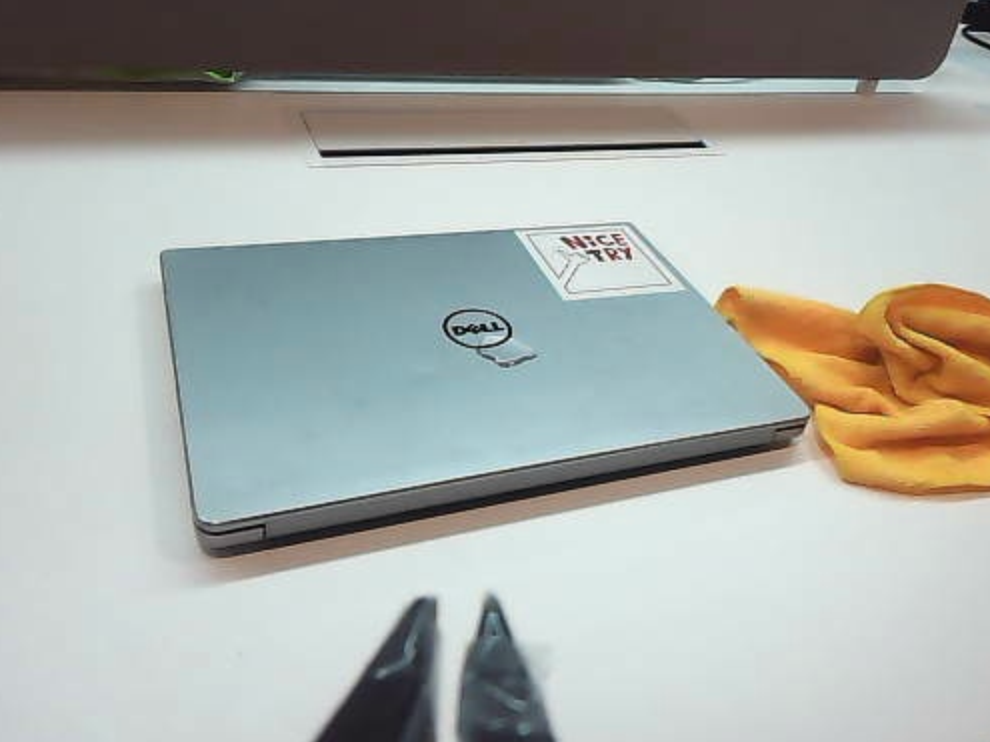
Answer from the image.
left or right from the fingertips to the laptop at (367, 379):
left
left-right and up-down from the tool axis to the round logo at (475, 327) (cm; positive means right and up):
-3.6, -20.4
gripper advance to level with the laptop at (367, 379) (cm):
31.9
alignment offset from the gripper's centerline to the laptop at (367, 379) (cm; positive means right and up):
-8.7, -19.8
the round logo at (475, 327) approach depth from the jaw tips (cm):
37.9
